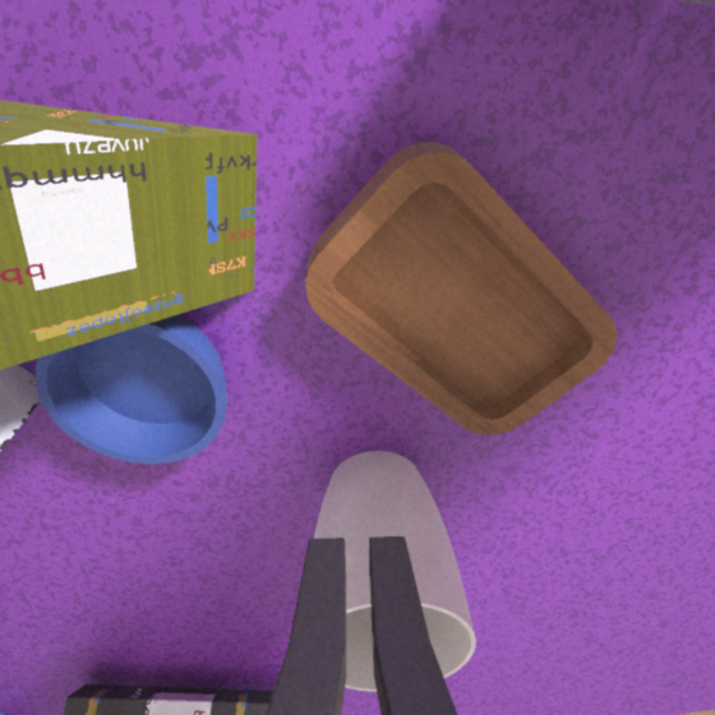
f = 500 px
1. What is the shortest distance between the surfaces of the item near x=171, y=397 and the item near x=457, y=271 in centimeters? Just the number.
3.9
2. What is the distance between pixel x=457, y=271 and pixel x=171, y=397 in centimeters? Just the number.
11.4
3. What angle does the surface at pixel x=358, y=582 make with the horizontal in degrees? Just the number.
90
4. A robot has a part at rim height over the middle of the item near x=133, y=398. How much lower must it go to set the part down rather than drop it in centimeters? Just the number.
1.5
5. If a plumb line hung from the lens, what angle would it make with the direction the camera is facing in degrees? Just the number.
33
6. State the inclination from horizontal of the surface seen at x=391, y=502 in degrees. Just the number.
84
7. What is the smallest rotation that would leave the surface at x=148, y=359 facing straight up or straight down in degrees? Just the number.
0
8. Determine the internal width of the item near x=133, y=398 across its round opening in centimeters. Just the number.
5.5
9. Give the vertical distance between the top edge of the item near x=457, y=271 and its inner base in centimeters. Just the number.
0.8
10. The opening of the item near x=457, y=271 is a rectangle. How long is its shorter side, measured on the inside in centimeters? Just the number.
4.6
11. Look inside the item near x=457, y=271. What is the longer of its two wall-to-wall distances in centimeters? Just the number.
8.2
